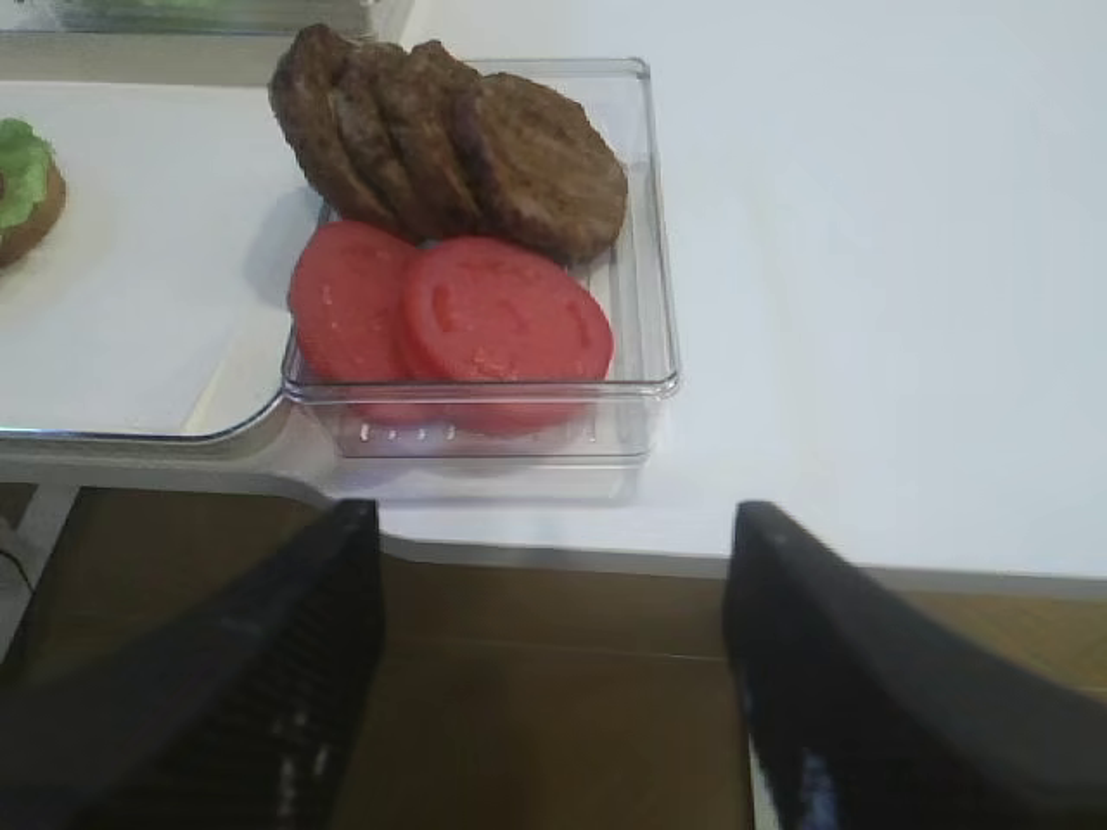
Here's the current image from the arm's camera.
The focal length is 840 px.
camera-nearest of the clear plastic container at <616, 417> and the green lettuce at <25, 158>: The clear plastic container.
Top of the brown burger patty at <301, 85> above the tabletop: 8cm.
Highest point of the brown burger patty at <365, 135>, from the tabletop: 8cm.
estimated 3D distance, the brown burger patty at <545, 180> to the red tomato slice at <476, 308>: 7cm.
